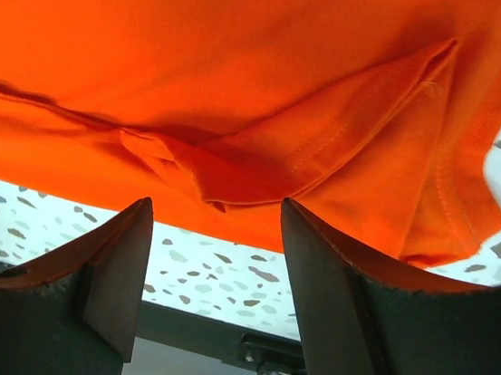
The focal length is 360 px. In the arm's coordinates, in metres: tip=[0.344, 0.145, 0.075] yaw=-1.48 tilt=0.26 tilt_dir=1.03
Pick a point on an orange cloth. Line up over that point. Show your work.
Orange cloth: pixel (218, 80)
Spot straight below the gripper: (241, 121)
Error right in the image ≈ -0.013 m
Error up in the image ≈ 0.024 m
Image right, in the arm's axes = (cos(yaw), sin(yaw)) = (cos(-1.48), sin(-1.48)) = (0.091, -0.996)
Image up, in the arm's axes = (-sin(yaw), cos(yaw)) = (0.996, 0.091)
Move = error right · image right + error up · image up = -0.013 · (0.091, -0.996) + 0.024 · (0.996, 0.091) = (0.023, 0.015) m
Target = tip + move = (0.344, 0.145) + (0.023, 0.015) = (0.367, 0.160) m
Distance to move = √(0.023² + 0.015²) = 0.027 m
Lined up before the move (within 0.02 m)? 0.027 ≥ 0.02, so no
